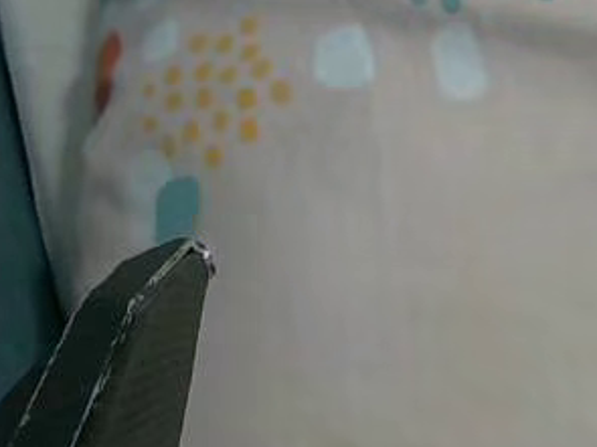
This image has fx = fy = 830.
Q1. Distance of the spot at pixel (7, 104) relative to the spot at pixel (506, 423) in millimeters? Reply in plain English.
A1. roughly 371 mm

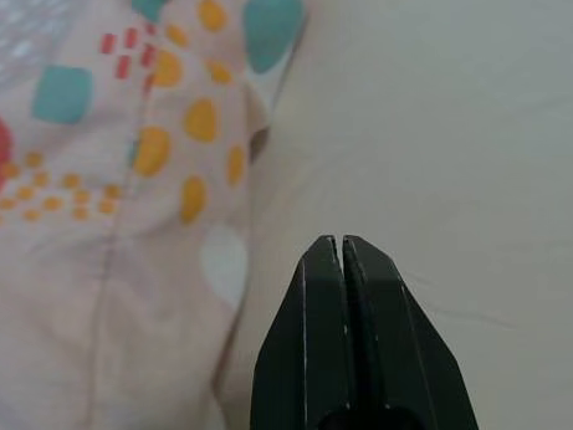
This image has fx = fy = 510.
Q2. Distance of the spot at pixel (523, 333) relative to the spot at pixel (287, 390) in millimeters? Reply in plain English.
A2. roughly 113 mm

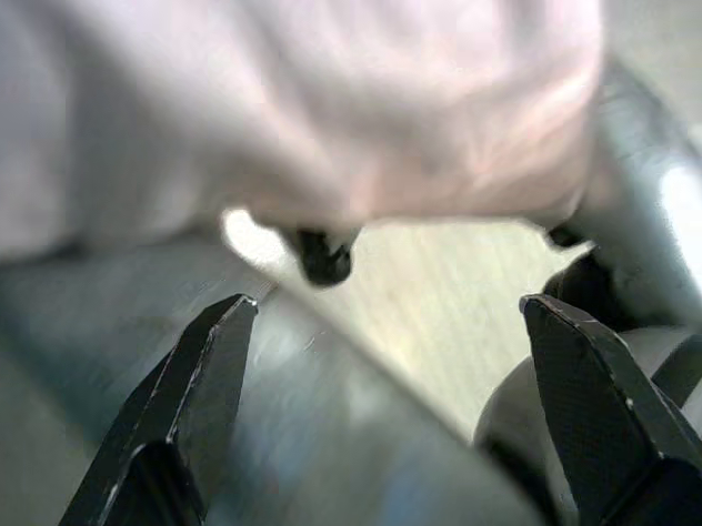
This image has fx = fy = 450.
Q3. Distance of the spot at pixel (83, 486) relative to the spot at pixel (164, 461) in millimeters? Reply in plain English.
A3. roughly 10 mm

